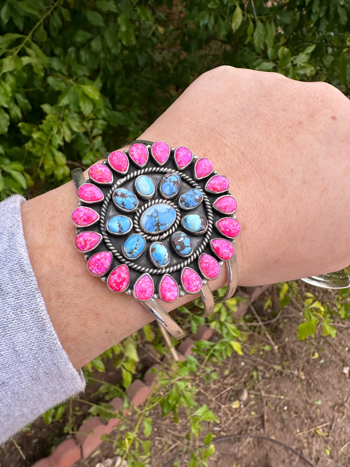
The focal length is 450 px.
The twisted silver rope border at 158,269 width? Answer in a sentence. Width-wise, the twisted silver rope border at 158,269 comes in at 0.040 m.
Hey, how wide's the blue veined stone at 157,218? Answer in a sentence. Edge to edge, the blue veined stone at 157,218 spans 0.010 m.
